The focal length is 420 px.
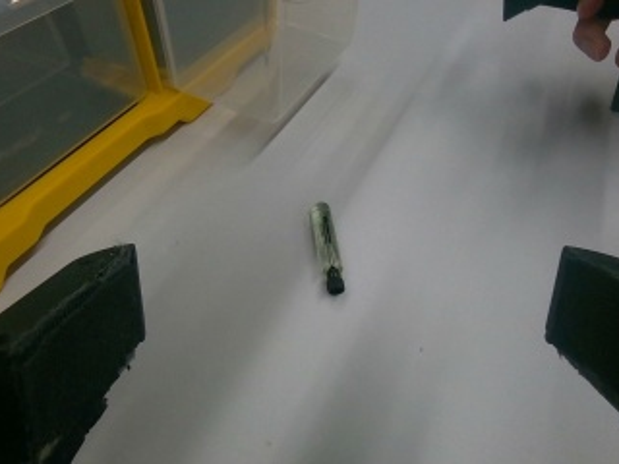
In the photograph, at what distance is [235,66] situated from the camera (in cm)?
22.1

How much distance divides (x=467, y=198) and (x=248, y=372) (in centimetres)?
15.4

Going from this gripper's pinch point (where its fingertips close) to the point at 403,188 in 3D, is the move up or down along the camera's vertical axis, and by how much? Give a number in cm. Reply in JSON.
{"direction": "up", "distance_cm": 3.2}

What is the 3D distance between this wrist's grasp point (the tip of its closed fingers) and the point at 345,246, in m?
0.100

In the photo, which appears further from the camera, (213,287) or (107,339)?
(213,287)

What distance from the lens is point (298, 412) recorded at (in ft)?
0.534

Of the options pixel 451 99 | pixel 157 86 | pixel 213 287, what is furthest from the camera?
pixel 451 99

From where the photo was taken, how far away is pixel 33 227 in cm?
19.2

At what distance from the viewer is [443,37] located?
1.164 feet

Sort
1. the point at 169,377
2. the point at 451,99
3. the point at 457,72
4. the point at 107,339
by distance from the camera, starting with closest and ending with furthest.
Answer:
the point at 107,339 → the point at 169,377 → the point at 451,99 → the point at 457,72

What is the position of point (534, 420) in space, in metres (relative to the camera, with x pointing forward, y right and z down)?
(0.165, 0.089, 0.075)

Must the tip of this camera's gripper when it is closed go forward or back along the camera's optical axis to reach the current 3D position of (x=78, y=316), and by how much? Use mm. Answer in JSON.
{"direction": "back", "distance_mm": 46}

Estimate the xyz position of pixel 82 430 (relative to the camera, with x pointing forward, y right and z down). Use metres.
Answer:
(0.068, -0.037, 0.033)

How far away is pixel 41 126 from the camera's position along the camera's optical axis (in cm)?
19.2

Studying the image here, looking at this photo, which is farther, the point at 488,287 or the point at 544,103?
the point at 544,103

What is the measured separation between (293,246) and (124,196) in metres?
0.097

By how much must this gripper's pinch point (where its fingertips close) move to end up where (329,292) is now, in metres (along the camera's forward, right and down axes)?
(0.082, 0.000, 0.021)

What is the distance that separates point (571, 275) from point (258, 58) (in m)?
0.183

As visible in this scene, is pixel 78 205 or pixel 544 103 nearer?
pixel 78 205

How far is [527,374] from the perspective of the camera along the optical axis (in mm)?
177

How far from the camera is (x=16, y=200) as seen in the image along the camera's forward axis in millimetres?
191

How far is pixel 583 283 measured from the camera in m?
0.071

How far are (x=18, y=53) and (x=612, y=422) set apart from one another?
28.3cm

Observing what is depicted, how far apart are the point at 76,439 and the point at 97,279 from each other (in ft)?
0.086

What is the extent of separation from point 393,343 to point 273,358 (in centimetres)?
5.2

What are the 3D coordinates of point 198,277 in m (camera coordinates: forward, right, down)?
(0.198, -0.052, 0.021)

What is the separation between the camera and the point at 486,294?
0.200m
